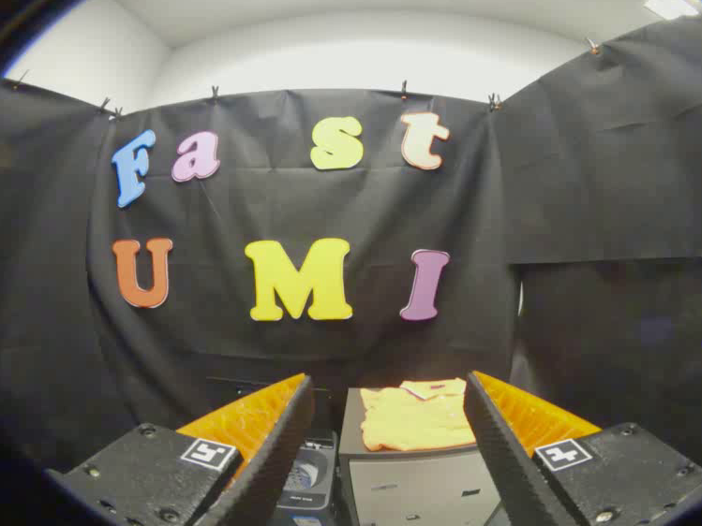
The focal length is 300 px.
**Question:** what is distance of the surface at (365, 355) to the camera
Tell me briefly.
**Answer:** 105.4 cm.

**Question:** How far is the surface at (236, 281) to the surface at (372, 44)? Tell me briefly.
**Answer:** Around 132.2 cm, point to point.

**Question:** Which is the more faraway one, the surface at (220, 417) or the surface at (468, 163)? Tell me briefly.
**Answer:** The surface at (468, 163) is the farther one.

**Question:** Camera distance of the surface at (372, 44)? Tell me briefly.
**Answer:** Its depth is about 103.6 cm.

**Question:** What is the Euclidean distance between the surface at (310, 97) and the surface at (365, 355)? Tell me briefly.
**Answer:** Looks like 117.1 cm.

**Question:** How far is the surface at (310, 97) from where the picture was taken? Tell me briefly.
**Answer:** 104.3 cm from the camera.

